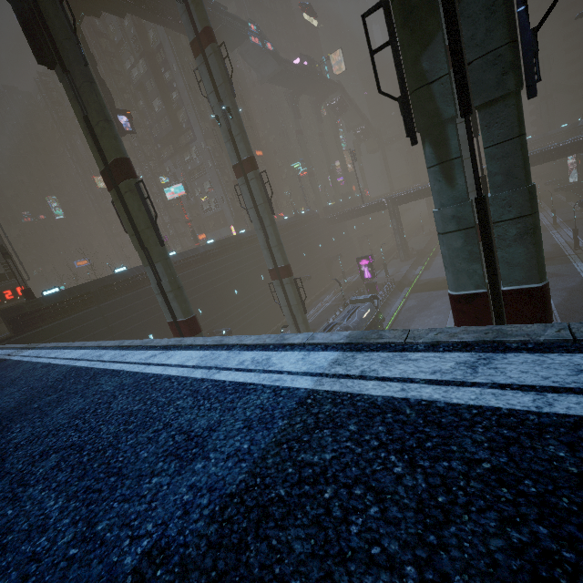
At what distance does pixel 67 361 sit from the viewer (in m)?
7.16

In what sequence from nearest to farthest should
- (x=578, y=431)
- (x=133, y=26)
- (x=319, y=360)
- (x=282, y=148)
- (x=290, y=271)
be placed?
(x=578, y=431) → (x=319, y=360) → (x=290, y=271) → (x=133, y=26) → (x=282, y=148)

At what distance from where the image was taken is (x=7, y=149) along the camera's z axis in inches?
2638

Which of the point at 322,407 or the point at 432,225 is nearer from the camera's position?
the point at 322,407

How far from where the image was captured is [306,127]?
7875 centimetres

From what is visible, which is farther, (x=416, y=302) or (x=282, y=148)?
(x=282, y=148)

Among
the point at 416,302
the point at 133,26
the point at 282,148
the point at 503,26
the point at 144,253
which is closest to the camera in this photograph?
the point at 503,26

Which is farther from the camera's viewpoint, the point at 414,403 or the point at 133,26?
the point at 133,26

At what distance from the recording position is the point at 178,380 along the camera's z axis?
3885mm

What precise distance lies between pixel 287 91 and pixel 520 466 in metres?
73.3

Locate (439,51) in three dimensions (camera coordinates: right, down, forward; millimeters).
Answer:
(3354, -5439, 6605)

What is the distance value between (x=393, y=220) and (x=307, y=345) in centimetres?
5464

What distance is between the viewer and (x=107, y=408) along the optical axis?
12.3 feet

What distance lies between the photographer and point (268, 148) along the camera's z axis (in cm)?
6975

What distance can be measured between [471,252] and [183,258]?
29990 mm

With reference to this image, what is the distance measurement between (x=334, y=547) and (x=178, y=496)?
116 centimetres

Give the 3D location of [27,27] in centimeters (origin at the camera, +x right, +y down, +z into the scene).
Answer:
(-1209, -1209, 1337)

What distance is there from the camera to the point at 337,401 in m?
2.42

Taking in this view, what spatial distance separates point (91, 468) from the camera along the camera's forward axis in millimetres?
2615

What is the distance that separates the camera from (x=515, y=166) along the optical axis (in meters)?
6.68

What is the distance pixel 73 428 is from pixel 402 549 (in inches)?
152

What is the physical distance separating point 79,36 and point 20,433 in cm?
4085

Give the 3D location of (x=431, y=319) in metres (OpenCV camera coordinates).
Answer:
(15.26, 3.03, 31.81)
